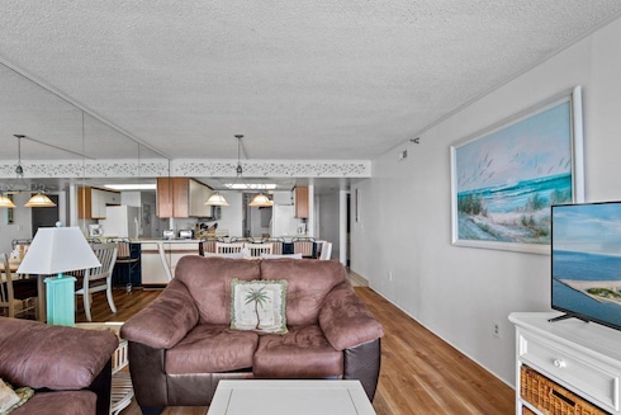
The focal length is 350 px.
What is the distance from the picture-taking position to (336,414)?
1497 mm

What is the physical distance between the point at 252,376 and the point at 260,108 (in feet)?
7.76

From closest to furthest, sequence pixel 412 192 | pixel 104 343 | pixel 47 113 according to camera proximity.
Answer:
pixel 104 343 → pixel 47 113 → pixel 412 192

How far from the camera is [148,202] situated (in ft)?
18.9

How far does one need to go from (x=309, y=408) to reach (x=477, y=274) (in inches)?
86.4

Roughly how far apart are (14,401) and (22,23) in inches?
75.1

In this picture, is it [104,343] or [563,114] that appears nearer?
[104,343]

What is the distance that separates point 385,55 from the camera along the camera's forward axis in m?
2.35

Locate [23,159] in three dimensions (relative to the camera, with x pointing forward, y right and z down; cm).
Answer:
(288, -262, -44)

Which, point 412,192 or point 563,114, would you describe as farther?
point 412,192

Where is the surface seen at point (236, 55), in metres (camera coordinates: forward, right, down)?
(2.23, -0.49, -0.99)

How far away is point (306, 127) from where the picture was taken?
162 inches

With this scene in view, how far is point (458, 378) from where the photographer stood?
112 inches

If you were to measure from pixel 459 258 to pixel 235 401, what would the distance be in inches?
103

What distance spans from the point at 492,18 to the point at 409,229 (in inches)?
118

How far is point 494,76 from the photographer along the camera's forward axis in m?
2.77

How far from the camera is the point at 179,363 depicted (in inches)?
81.8

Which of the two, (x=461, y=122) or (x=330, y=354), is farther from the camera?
(x=461, y=122)

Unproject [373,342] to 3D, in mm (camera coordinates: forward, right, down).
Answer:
(2230, 384, 854)

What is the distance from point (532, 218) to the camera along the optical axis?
2566 mm

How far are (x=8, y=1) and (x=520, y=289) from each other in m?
3.55

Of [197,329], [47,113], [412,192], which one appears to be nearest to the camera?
[197,329]

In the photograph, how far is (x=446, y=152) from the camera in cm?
373
